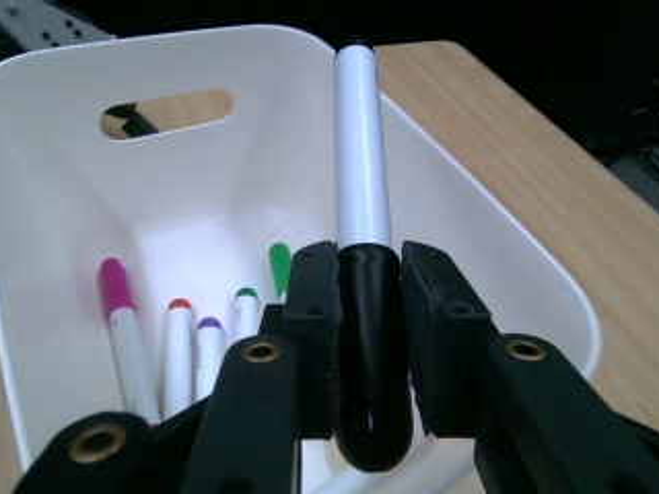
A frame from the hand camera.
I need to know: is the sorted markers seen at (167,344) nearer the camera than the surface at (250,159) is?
yes

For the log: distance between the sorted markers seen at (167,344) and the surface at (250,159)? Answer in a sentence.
The 3D distance between the sorted markers seen at (167,344) and the surface at (250,159) comes to 0.144m.

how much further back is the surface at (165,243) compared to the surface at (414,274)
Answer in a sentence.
The depth offset of the surface at (165,243) relative to the surface at (414,274) is 0.244m.

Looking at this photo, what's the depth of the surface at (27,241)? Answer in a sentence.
From where the picture was taken, the surface at (27,241) is about 0.194m away.

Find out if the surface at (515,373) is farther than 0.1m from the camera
no

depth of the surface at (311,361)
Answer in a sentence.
The image puts the surface at (311,361) at a depth of 0.072m.

